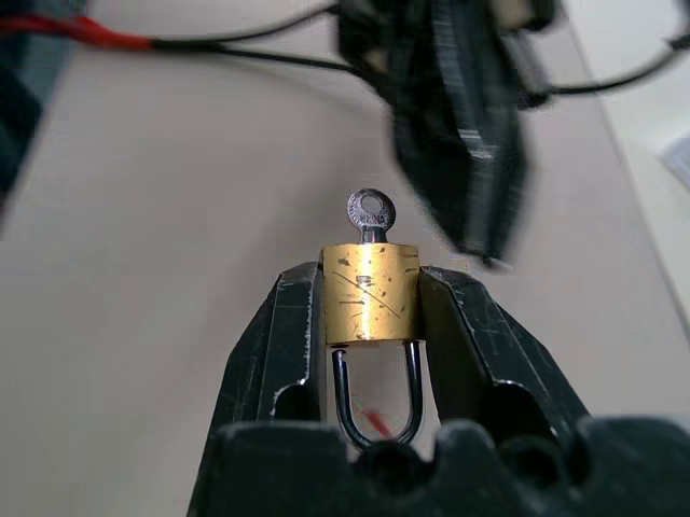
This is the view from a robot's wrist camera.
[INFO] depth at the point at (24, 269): 17.1 cm.
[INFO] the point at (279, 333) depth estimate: 7.0 cm.
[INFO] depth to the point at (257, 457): 5.6 cm.
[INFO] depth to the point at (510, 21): 11.8 cm.
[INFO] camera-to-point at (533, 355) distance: 6.8 cm.
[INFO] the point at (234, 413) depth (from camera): 6.2 cm.
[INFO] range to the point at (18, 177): 18.5 cm.
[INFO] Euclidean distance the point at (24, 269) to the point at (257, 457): 16.6 cm.
